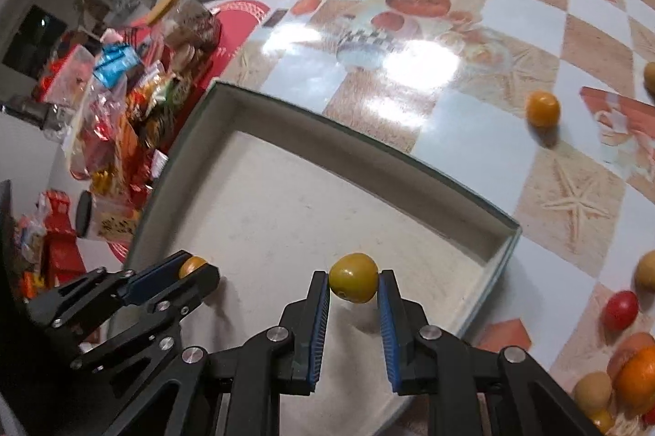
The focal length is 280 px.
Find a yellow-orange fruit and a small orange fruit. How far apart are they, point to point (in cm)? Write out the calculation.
Yellow-orange fruit: at (354, 277), depth ≈ 11.3 cm
Small orange fruit: at (543, 109), depth ≈ 11.9 cm
Difference in the image plane ≈ 13.1 cm
Depth difference = 11.9 - 11.3 = 0.6 cm
Total distance = sqrt(difference in the image plane^2 + depth difference^2) = sqrt(13.1^2 + 0.6^2) = 13.1 cm
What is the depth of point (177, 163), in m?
0.17
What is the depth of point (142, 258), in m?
0.18
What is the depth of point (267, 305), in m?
0.16
